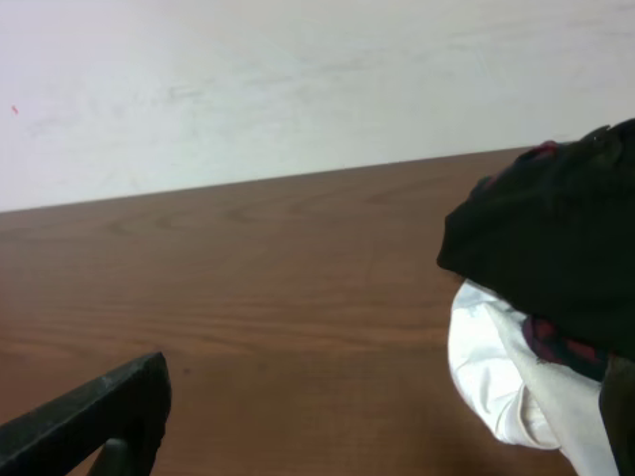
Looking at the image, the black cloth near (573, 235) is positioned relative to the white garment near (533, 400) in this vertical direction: up.
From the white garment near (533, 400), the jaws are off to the left as seen in the photo.
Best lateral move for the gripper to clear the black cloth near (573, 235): left.
